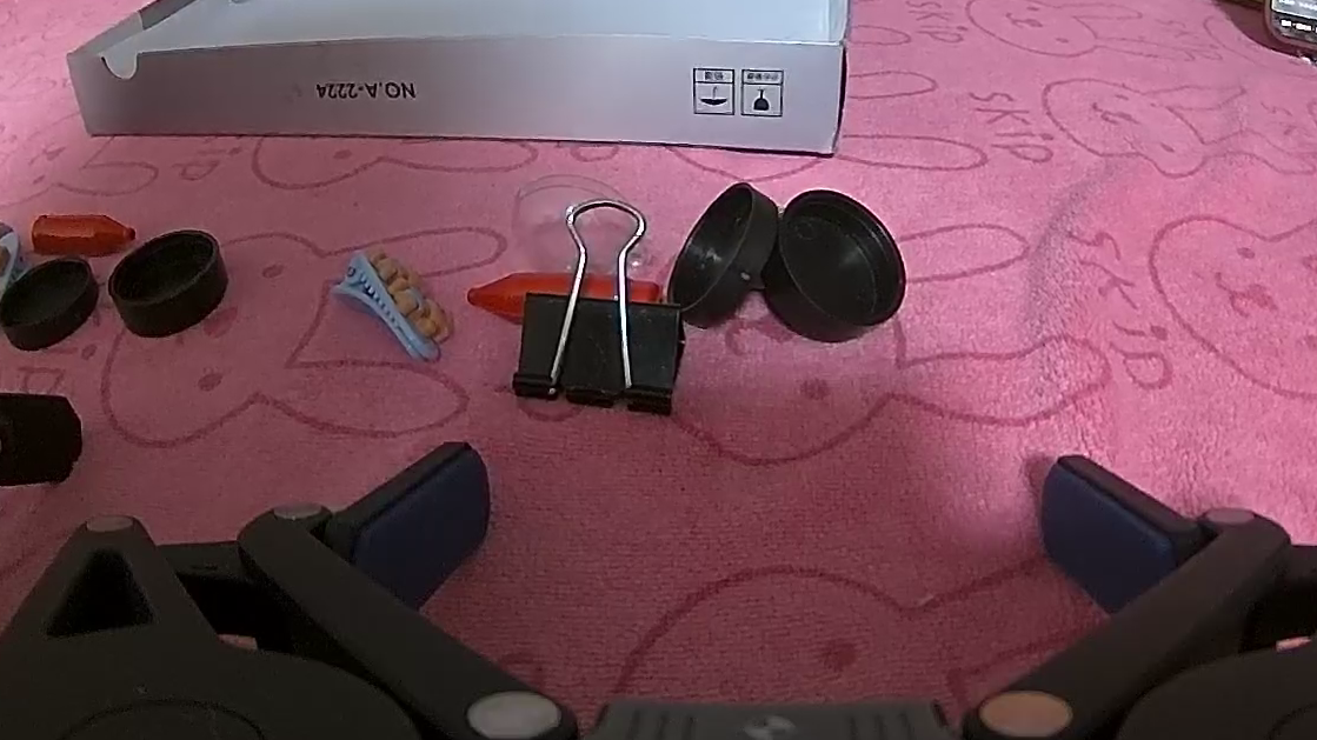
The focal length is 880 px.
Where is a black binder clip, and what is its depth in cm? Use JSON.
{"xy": [590, 350], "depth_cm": 17.5}
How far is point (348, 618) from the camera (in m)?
0.067
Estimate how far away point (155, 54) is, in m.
0.253
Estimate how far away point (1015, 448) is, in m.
0.169
